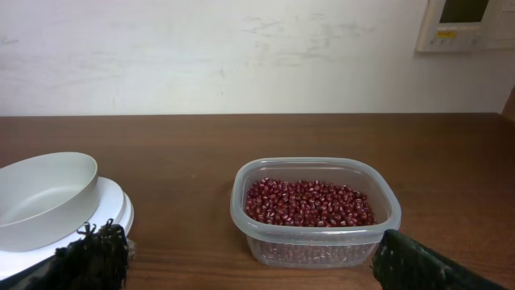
### Going 0.26 m along the direction the fingers point: short of the white bowl at column 49, row 194 still?
no

### Does the white bowl at column 49, row 194 lie left or right of the jaws? Reply in plain English.
The white bowl at column 49, row 194 lies to the gripper's left.

